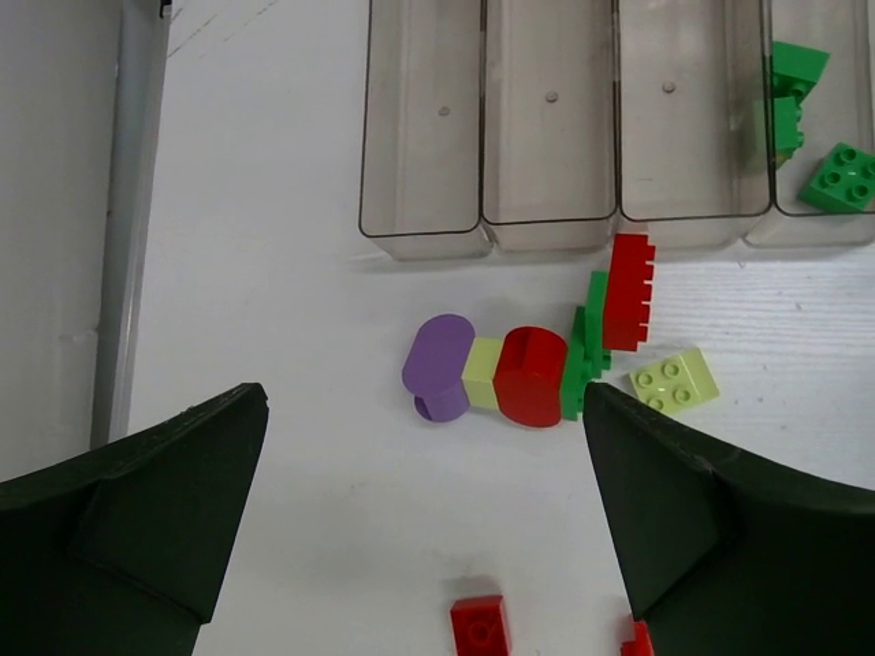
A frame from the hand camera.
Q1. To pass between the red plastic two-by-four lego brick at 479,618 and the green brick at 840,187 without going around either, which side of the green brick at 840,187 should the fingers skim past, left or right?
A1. Left

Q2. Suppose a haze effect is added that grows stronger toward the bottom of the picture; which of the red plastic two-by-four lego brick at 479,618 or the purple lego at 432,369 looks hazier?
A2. The red plastic two-by-four lego brick

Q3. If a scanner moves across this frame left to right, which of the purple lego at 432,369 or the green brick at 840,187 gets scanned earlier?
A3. The purple lego

